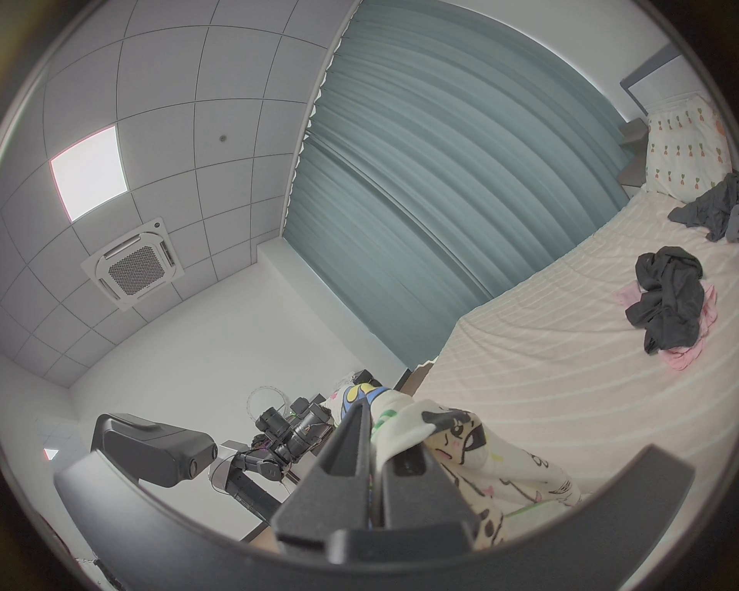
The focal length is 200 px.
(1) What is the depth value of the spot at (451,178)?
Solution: 1280 millimeters.
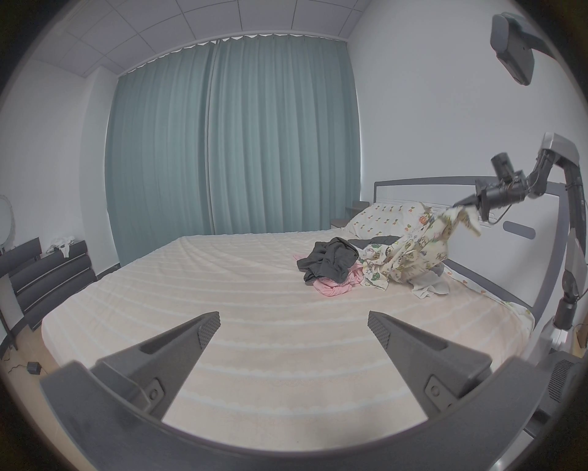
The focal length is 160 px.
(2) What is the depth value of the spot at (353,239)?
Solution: 1064 millimeters.
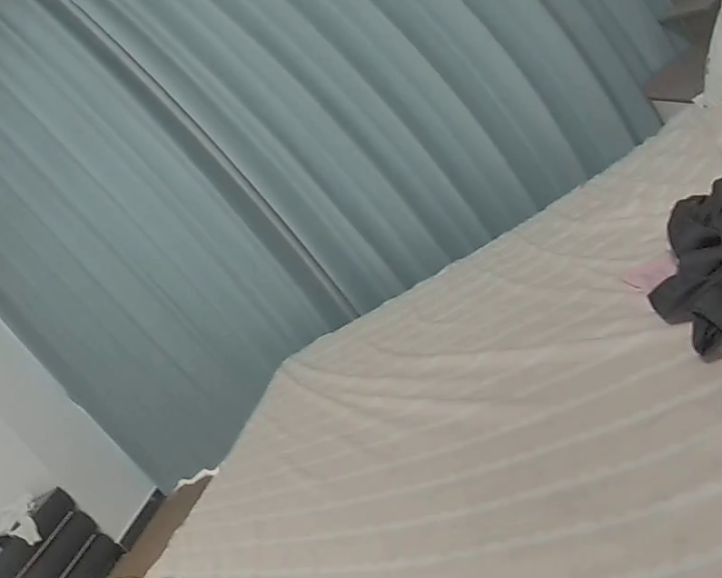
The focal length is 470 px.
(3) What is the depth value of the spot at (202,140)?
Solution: 1722 millimeters.
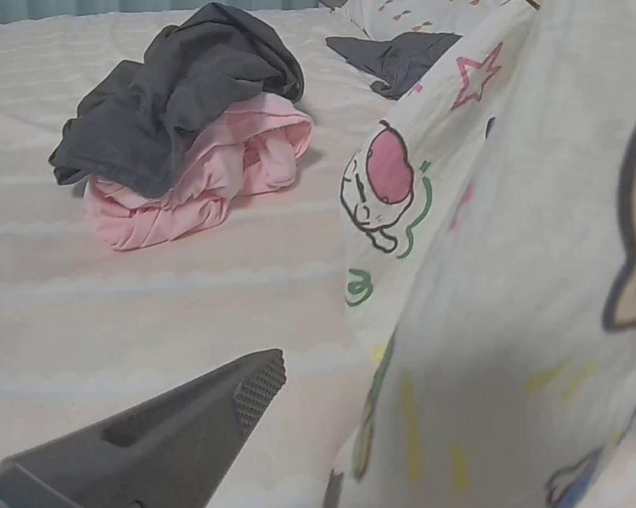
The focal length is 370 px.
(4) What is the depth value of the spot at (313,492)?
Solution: 196 millimeters.
